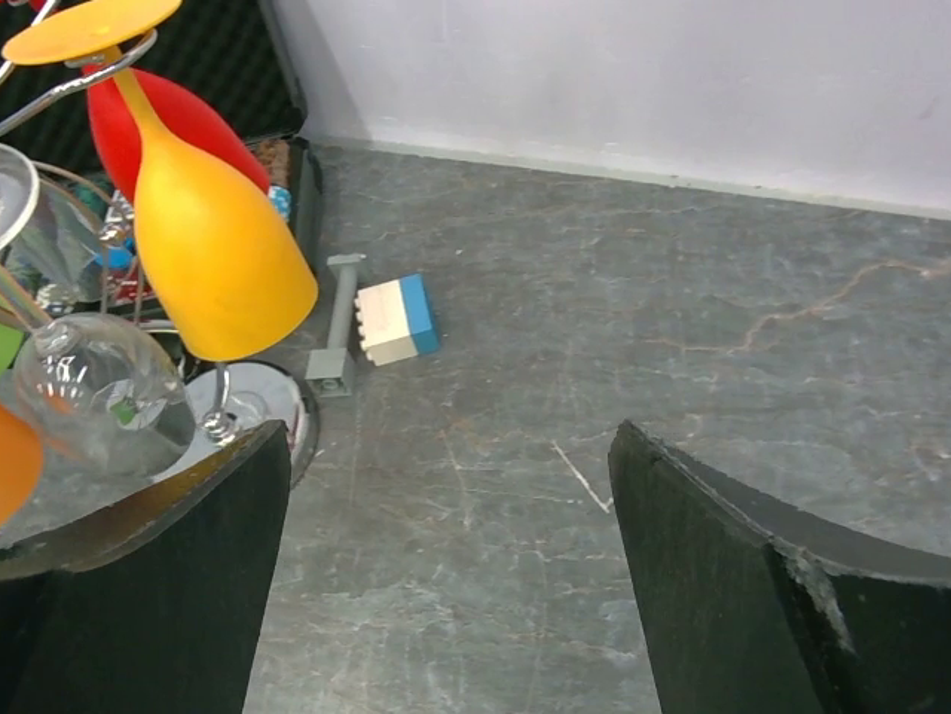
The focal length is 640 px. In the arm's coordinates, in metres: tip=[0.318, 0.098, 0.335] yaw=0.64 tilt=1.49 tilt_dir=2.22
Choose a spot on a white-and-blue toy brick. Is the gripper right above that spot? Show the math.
White-and-blue toy brick: at (391, 304)
Going straight down, the gripper lands at: (543, 667)
Offset right in the image ≈ -0.106 m
Offset up in the image ≈ 0.286 m
Image right, in the arm's axes = (cos(yaw), sin(yaw)) = (cos(0.64), sin(0.64)) = (0.802, 0.597)
Image up, in the arm's axes = (-sin(yaw), cos(yaw)) = (-0.597, 0.802)
Move = offset right × image right + offset up × image up = -0.106 × (0.802, 0.597) + 0.286 × (-0.597, 0.802) = (-0.256, 0.166) m
New position = tip + move = (0.318, 0.098) + (-0.256, 0.166) = (0.062, 0.264) m
Length of the move = √((-0.256)² + 0.166²) = 0.305 m
Lined up (within 0.02 m)? 0.305 ≥ 0.02, so no
